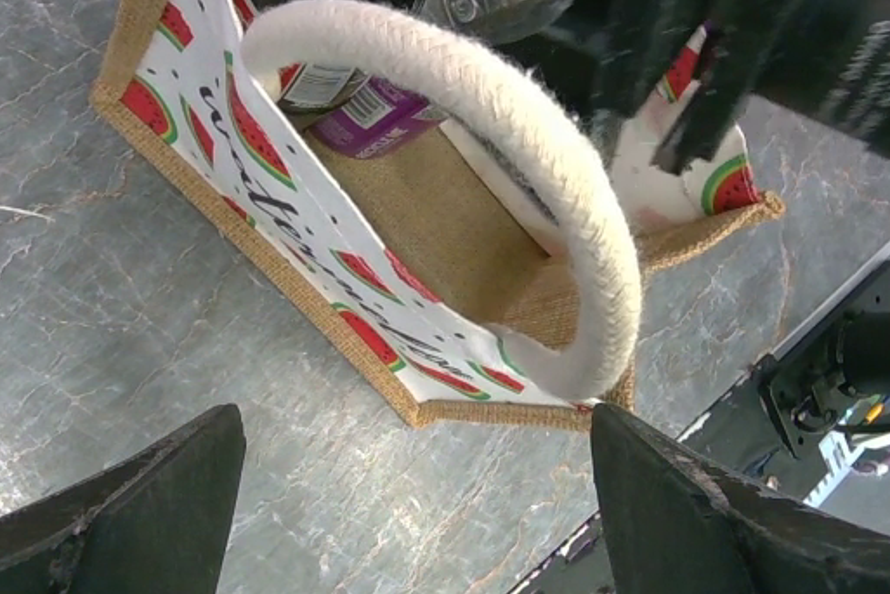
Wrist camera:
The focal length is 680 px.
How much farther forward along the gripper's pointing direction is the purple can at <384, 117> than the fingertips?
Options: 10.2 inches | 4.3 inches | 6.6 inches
6.6 inches

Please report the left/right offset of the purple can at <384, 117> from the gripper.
Left: 0.5 inches

